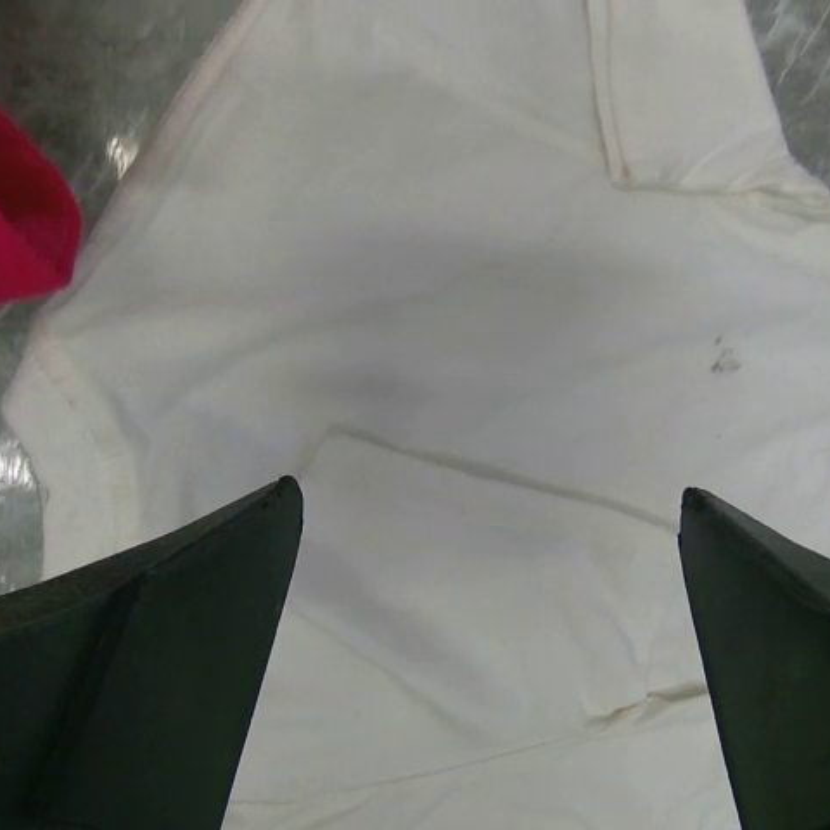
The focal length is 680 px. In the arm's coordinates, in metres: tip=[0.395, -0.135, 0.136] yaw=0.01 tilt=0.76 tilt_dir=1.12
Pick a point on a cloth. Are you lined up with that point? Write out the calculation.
Cloth: at (372, 277)
Where the gripper would land if lowered vertically: (378, 400)
Offset right in the picture ≈ -0.002 m
Offset up in the picture ≈ 0.046 m
Picture right, in the arm's axes = (cos(yaw), sin(yaw)) = (cos(0.01), sin(0.01)) = (1.000, 0.010)
Picture up, in the arm's axes = (-sin(yaw), cos(yaw)) = (-0.010, 1.000)
Move = offset right · picture right + offset up · picture up = -0.002 · (1.000, 0.010) + 0.046 · (-0.010, 1.000) = (-0.002, 0.046) m
Target = tip + move = (0.395, -0.135) + (-0.002, 0.046) = (0.393, -0.089) m
Distance to move = √((-0.002)² + 0.046²) = 0.046 m
Lined up (within 0.02 m)? 0.046 ≥ 0.02, so no
